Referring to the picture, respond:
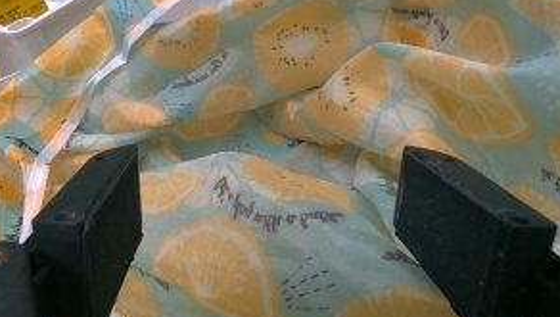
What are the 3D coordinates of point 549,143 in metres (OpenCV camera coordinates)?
(0.080, -0.005, 0.135)

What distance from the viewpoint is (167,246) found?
0.144 m

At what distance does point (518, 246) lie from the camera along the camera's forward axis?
2.74 inches

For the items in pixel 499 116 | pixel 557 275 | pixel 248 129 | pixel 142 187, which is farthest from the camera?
pixel 248 129

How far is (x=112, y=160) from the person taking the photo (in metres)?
0.088

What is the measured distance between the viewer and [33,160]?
0.193m

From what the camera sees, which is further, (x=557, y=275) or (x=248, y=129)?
(x=248, y=129)

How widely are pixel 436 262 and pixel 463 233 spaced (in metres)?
0.014

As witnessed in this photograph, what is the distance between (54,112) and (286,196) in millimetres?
157

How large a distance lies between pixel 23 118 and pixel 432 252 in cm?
20.8

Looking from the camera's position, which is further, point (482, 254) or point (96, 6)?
point (96, 6)

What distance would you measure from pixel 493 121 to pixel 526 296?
0.088m

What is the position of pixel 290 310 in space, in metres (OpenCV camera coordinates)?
(0.002, 0.041, 0.116)

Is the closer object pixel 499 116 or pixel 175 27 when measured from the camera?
pixel 499 116

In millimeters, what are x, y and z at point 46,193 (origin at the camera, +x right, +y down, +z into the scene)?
(-110, 16, 185)

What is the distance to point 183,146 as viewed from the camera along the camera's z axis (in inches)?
9.17

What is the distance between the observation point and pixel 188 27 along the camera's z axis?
0.203 metres

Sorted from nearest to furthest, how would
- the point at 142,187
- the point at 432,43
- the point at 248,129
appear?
the point at 142,187
the point at 432,43
the point at 248,129

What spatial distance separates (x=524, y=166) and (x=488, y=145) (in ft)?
0.046

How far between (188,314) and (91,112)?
0.132 m

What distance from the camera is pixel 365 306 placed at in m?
0.104

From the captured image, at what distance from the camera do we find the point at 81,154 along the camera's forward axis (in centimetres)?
22.0

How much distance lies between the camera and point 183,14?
0.669 feet
